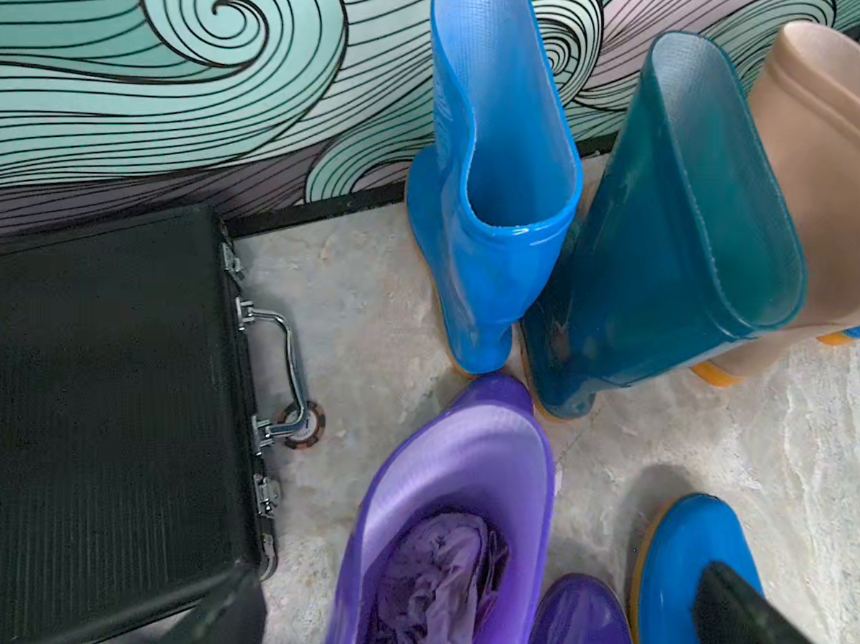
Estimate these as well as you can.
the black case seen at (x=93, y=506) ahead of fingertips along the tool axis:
0.171m
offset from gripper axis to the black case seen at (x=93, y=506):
left: 0.261m, then down: 0.173m
